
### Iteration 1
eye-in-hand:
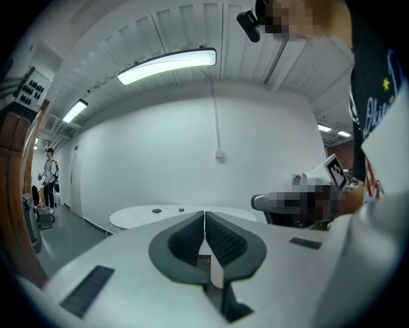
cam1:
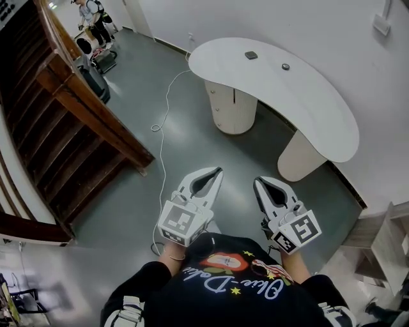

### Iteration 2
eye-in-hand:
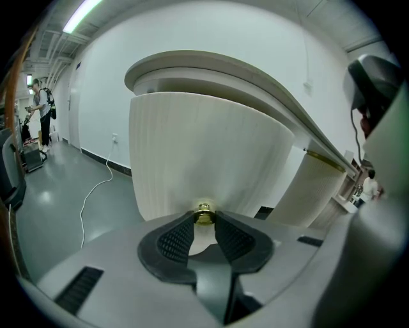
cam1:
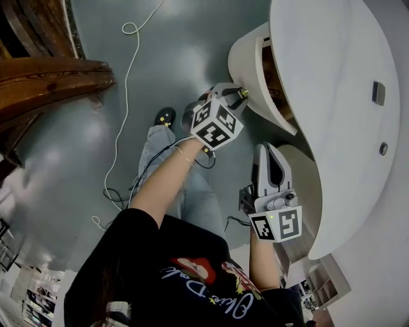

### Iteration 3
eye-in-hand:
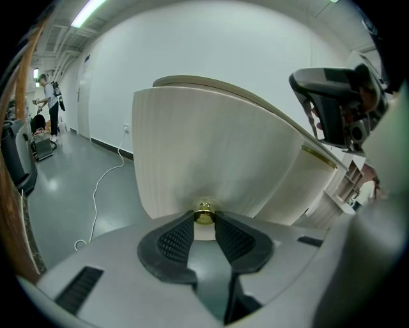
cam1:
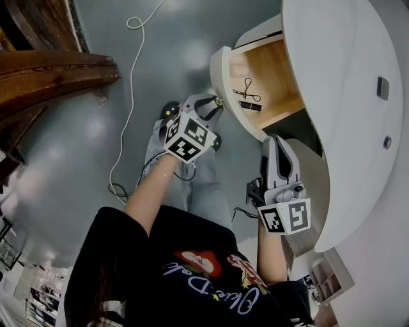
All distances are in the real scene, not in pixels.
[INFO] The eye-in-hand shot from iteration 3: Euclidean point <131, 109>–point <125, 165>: 66.4 cm.
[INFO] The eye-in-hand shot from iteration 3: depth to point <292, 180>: 49.3 cm.
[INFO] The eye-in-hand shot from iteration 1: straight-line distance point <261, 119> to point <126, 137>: 201.6 cm.
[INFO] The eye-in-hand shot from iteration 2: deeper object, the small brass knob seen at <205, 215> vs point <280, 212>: Point <280, 212>.
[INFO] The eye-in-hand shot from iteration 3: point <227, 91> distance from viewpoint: 17.0 cm.
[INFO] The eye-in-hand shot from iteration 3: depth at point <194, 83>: 16.9 cm.
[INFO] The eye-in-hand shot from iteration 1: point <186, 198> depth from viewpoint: 107.9 cm.
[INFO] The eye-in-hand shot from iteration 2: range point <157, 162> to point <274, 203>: 109.4 cm.
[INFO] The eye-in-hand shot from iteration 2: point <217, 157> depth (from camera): 10.4 cm.
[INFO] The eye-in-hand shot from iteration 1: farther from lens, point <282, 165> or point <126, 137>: Point <126, 137>.
